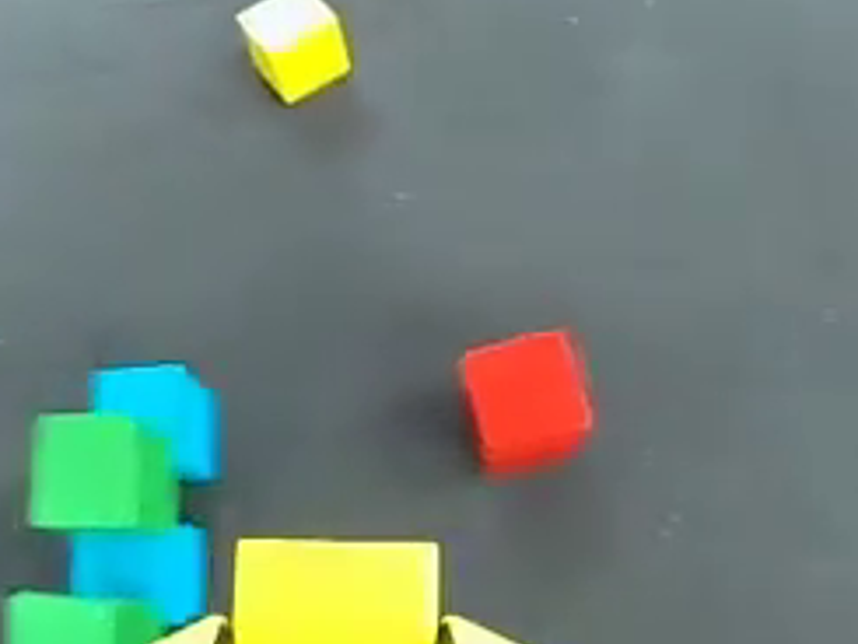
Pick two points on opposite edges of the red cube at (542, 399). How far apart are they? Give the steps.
Actual size ≈ 3.2 cm
Endpoints: (475, 416), (587, 388)
Apparent size = √((587 - 475)² + (416 - 388)²) = 115 px
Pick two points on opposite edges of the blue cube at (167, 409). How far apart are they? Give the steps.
Actual size ≈ 4.2 cm
Endpoints: (113, 367), (218, 450)
Apparent size = √((218 - 113)² + (450 - 367)²) = 134 px
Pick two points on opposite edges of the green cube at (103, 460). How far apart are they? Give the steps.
Actual size ≈ 3.0 cm
Endpoints: (103, 414), (103, 530)
Apparent size = 530 - 414 = 116 px
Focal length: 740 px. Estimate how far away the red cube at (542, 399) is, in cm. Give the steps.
Depth = focal length · actual size / apparent size = 740 · 3.2 / 115 = 20.6 cm
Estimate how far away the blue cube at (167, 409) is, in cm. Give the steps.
Depth = focal length · actual size / apparent size = 740 · 4.2 / 134 = 23.2 cm
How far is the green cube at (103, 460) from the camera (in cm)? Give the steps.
Depth = focal length · actual size / apparent size = 740 · 3.0 / 116 = 19.1 cm
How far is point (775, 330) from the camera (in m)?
0.216
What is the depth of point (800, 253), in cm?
22.3
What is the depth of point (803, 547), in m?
0.191
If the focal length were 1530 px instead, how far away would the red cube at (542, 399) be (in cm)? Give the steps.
Depth = focal length · actual size / apparent size = 1530 · 3.2 / 115 = 42.6 cm
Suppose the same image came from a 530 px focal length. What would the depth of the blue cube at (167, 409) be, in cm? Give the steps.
Depth = focal length · actual size / apparent size = 530 · 4.2 / 134 = 16.6 cm
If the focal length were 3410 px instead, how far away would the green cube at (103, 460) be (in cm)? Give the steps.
Depth = focal length · actual size / apparent size = 3410 · 3.0 / 116 = 88.2 cm
